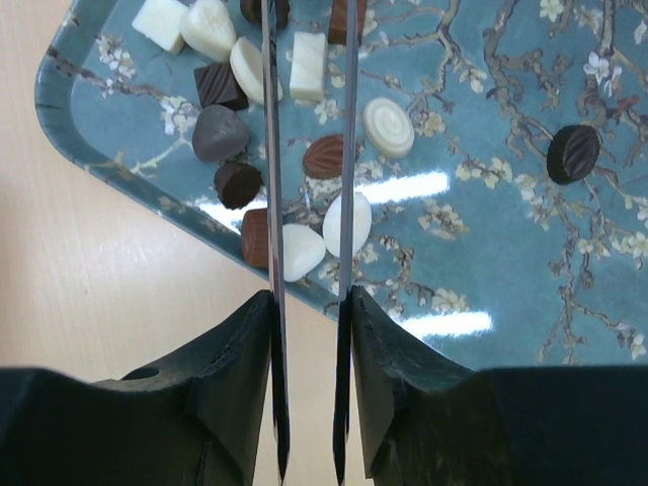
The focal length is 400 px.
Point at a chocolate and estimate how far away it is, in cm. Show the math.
Pixel: (217, 86)
Opposite edges: (214, 64), (225, 105)
Apparent span = sqrt((225 - 214)**2 + (105 - 64)**2) = 42 px
Real span ~ 2.4 cm
Distance from the camera = focal length * real span / apparent span = 400 * 2.4 / 42 = 22.9 cm
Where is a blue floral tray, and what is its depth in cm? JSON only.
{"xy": [502, 265], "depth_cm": 25.0}
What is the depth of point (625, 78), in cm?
24.2
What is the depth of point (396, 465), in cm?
6.5
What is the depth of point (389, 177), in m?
0.247
